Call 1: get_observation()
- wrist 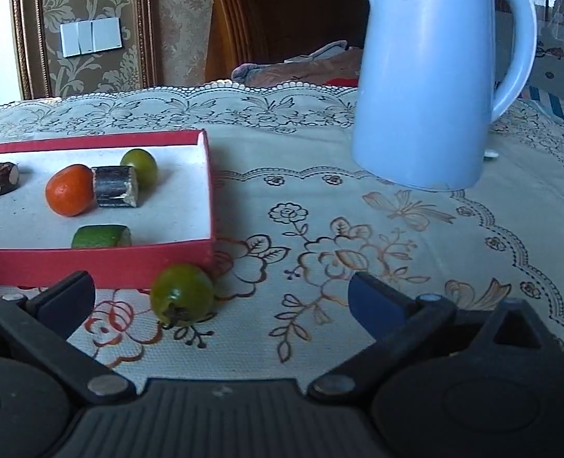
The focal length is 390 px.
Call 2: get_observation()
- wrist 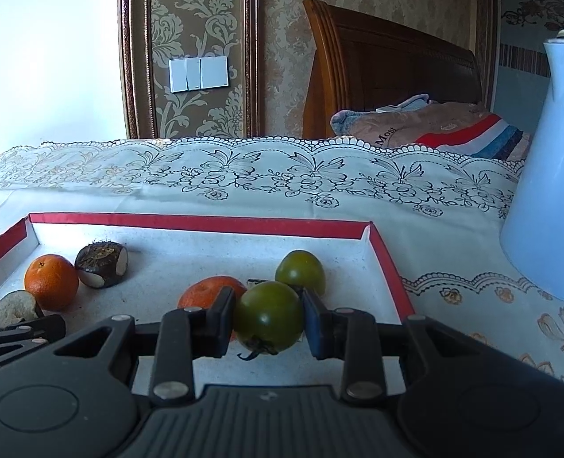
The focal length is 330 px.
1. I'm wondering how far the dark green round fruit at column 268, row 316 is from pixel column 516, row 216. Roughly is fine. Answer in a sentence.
They're about 278 mm apart.
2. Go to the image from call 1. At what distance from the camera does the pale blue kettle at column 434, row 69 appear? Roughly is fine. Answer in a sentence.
The camera is 302 mm from the pale blue kettle at column 434, row 69.
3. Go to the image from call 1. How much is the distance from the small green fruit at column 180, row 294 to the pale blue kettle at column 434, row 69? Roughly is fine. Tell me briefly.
Looks like 278 mm.
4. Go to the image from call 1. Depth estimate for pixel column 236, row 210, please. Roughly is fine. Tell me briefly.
299 mm from the camera.
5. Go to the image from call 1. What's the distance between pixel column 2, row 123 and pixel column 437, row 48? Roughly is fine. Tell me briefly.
About 606 mm apart.
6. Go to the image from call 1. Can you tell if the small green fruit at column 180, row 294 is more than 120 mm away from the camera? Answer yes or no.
Yes
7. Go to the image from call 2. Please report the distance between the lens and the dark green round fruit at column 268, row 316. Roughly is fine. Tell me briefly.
121 mm from the camera.
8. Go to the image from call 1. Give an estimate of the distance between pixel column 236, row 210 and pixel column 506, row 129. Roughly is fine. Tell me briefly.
approx 467 mm
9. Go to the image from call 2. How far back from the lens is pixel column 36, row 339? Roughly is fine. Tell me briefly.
Looks like 123 mm.
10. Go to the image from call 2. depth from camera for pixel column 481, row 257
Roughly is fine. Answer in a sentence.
The camera is 268 mm from pixel column 481, row 257.
